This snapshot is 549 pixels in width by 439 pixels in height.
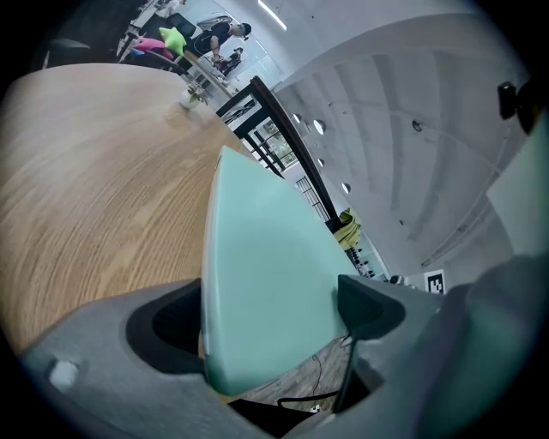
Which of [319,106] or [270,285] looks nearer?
[270,285]

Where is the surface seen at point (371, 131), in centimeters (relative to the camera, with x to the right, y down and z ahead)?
(298.4, -256.8, 299.9)

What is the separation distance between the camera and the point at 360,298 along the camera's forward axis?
7.8 centimetres

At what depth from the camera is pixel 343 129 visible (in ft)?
13.601

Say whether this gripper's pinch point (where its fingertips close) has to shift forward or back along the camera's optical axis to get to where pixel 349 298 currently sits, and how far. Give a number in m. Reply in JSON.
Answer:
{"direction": "back", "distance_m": 0.018}

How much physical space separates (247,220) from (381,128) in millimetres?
4579

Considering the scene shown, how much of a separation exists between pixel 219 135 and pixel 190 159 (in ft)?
0.800

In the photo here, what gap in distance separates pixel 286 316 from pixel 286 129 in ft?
2.581

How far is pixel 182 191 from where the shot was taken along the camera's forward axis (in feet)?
0.565

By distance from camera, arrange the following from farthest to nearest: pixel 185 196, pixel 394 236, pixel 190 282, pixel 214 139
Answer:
pixel 394 236 → pixel 214 139 → pixel 185 196 → pixel 190 282

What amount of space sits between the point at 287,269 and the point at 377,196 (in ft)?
21.740

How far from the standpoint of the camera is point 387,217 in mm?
4427

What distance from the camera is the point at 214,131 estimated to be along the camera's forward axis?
0.369m

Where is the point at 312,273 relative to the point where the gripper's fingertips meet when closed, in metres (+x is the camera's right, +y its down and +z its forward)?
(0.030, 0.005, 0.010)

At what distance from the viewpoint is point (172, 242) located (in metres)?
0.129

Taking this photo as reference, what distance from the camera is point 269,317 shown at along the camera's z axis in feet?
0.249

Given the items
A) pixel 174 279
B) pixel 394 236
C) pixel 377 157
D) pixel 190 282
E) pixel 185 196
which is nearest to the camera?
pixel 190 282

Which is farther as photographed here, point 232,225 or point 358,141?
point 358,141

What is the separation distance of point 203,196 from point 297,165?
7988 millimetres

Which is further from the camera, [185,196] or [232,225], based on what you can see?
[185,196]

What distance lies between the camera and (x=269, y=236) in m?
0.120

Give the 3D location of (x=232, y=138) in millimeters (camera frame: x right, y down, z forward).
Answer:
(-180, -333, 499)

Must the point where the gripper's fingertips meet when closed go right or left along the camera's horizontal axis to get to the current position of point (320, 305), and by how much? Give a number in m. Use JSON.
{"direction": "right", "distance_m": 0.034}

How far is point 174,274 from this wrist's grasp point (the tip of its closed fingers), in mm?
117

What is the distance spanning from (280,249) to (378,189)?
6308 mm

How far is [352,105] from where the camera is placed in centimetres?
290.9

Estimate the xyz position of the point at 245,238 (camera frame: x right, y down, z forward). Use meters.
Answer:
(-0.024, 0.020, 0.105)
